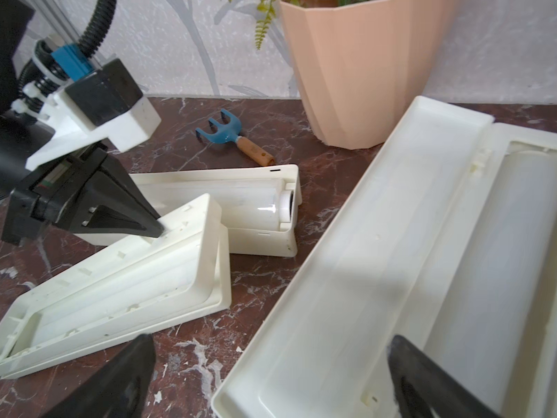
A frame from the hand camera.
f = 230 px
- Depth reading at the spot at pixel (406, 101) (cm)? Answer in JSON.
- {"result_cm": 30}
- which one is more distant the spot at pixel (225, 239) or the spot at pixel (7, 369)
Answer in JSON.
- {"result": "spot at pixel (7, 369)"}
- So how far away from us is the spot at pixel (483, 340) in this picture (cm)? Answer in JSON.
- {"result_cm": 17}
